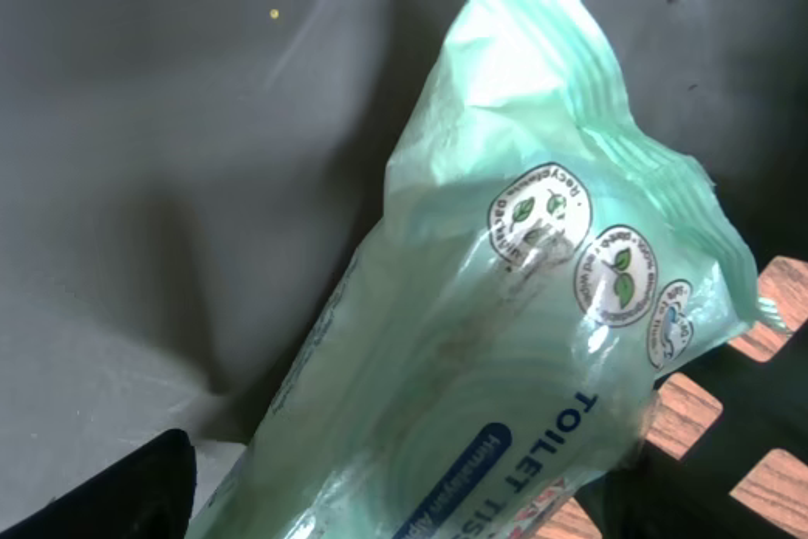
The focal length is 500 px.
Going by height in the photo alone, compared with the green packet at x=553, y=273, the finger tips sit lower.
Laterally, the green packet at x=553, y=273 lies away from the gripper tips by 2.5cm right.
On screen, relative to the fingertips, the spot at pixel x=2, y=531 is lower.
